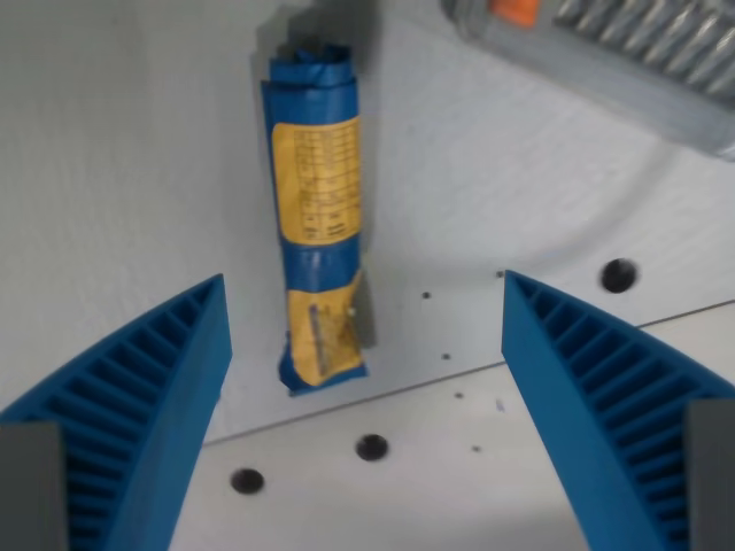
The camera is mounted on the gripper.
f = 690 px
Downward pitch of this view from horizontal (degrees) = 63°
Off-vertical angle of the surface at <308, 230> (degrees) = 74°
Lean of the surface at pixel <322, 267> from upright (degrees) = 85°
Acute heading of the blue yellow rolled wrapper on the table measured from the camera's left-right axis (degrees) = 89°
